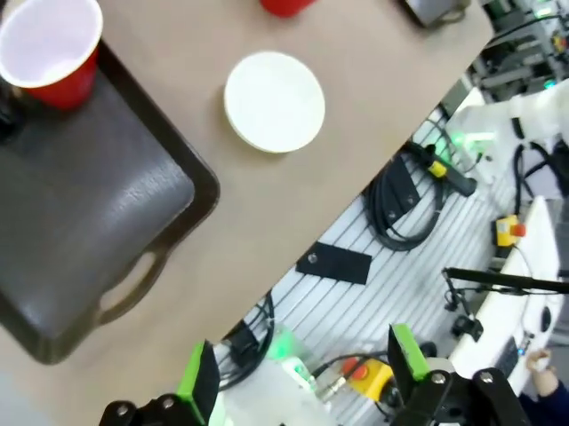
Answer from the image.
<question>Which is closer: the surface at <403, 246>, the surface at <302, 127>? Format: JSON</question>
<answer>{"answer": "surface at <302, 127>"}</answer>
<question>distance from camera to the slatted floor at <400, 257>, in cm? Format: JSON</question>
<answer>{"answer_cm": 68.1}</answer>
<question>What's the depth of the surface at <197, 161> in this frame, in cm? Format: JSON</question>
<answer>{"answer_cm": 32.4}</answer>
<question>Where along the depth axis is the surface at <295, 201>, counting from the camera, in cm? Format: JSON</question>
<answer>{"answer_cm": 39.9}</answer>
<question>What margin of depth does the surface at <282, 353> have over the surface at <164, 240>, in cm? Format: JSON</question>
<answer>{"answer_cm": 23.3}</answer>
